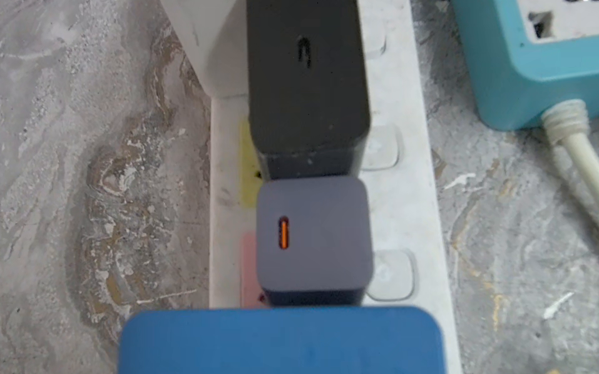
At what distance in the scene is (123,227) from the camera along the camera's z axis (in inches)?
7.08

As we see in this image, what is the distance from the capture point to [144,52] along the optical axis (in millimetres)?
211

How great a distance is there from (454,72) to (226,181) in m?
0.114

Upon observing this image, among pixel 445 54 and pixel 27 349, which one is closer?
pixel 27 349

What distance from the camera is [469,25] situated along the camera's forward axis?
195 mm

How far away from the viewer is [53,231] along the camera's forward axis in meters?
0.180

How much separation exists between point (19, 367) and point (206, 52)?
0.144 meters

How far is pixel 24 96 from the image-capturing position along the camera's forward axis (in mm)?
206

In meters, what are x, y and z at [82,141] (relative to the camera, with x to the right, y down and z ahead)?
(-0.105, -0.020, 0.196)

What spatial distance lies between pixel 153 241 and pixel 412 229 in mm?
108

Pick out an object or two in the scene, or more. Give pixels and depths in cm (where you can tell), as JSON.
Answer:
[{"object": "grey charger", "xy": [312, 236]}, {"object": "black charger", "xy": [303, 61], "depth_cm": 10.9}]

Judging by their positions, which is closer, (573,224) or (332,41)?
(332,41)

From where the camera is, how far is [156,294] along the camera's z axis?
16.9 cm

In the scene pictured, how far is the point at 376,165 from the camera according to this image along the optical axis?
0.142m

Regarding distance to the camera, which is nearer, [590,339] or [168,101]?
[590,339]

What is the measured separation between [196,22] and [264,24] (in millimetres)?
31

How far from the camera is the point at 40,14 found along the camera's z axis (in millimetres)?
224

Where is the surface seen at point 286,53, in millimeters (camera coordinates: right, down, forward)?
(-4, -31, 110)
